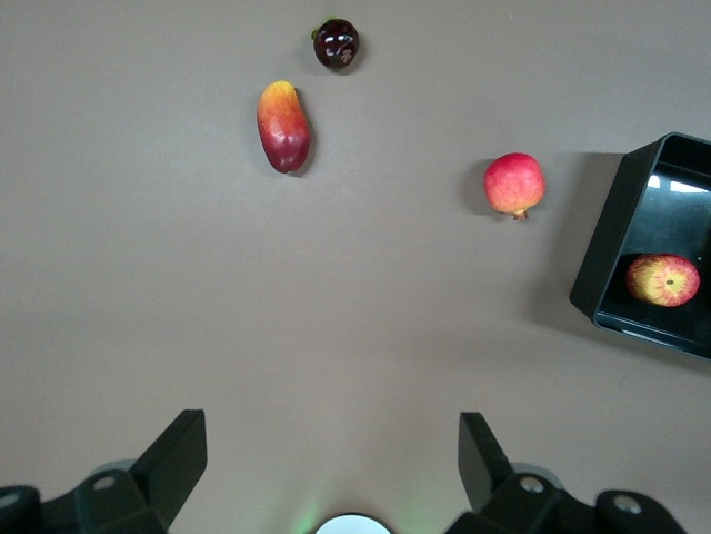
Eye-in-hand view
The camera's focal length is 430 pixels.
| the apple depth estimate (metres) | 0.544 |
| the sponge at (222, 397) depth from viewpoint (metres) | Not in frame. |
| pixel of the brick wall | Not in view. |
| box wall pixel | (619, 238) |
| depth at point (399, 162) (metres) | 0.615 |
